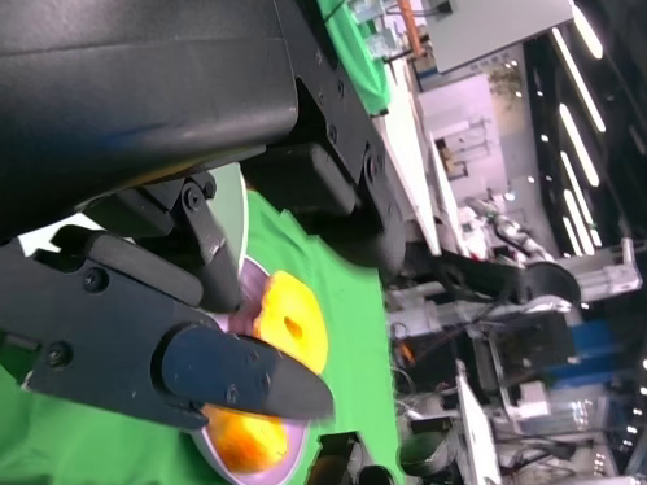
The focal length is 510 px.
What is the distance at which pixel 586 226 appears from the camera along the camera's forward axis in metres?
4.673

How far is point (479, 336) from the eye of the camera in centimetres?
345.9

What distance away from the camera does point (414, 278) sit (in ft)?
6.988

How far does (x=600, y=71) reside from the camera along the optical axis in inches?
183.72

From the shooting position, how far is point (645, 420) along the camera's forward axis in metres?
4.567

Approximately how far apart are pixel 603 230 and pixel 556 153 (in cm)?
81.4

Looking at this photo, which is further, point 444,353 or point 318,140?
point 444,353

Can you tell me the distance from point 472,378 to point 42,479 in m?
3.550

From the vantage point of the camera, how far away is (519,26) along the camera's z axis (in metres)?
1.341

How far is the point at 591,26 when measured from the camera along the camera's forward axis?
4721 millimetres

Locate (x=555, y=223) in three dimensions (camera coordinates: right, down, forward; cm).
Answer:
(214.7, -17.2, 476.7)

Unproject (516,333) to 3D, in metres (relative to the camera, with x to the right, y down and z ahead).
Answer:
(1.330, 0.631, 3.508)

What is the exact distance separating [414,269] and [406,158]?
2.178 feet

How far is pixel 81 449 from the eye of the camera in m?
0.266

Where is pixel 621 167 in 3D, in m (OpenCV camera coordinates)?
(2.658, -0.663, 4.608)

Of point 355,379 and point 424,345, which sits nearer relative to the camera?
point 355,379

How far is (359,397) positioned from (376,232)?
0.600 m

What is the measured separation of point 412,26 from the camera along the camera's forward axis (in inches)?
44.13

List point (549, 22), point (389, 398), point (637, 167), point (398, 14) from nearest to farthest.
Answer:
point (389, 398) < point (398, 14) < point (549, 22) < point (637, 167)

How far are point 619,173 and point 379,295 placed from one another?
453.3cm

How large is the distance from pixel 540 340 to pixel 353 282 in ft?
10.057

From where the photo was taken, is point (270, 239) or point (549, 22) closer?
point (270, 239)

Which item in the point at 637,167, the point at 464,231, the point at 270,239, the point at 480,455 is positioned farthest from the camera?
the point at 637,167
